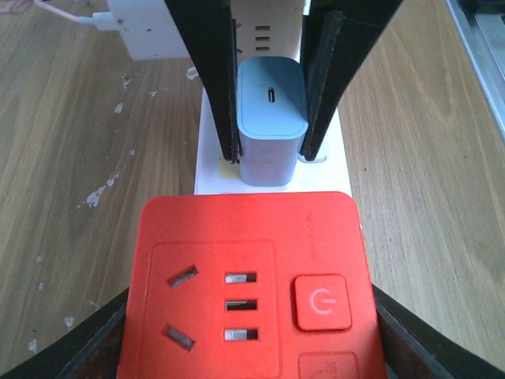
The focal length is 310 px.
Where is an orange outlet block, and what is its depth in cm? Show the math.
Location: (251, 287)
Endpoints: (131, 285), (370, 285)
Size in the image = 370 - 131 = 239 px
True size ~ 5.8 cm
Depth = focal length * true size / size in the image = 310 * 5.8 / 239 = 7.5 cm
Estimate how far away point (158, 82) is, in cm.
22.2
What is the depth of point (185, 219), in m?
0.082
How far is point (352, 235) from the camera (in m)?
0.080
